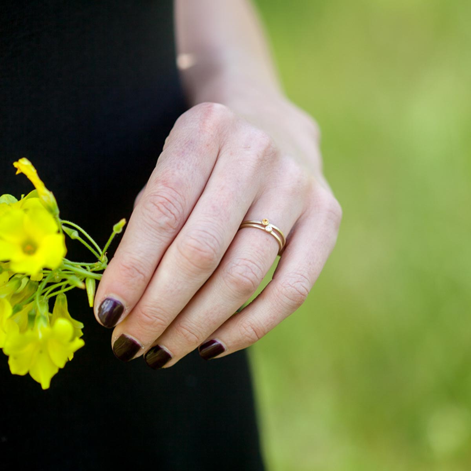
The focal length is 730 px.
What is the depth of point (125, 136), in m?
0.354
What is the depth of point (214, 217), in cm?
26.7
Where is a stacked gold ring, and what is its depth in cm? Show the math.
Location: (267, 229)
Edge pixels: (242, 221), (285, 241)
Span in the image = sqrt((285 - 242)**2 + (241 - 221)**2) = 47 px
Real span ~ 1.9 cm
Depth = focal length * real span / span in the image = 730 * 1.9 / 47 = 29.5 cm
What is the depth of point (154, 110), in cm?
37.1
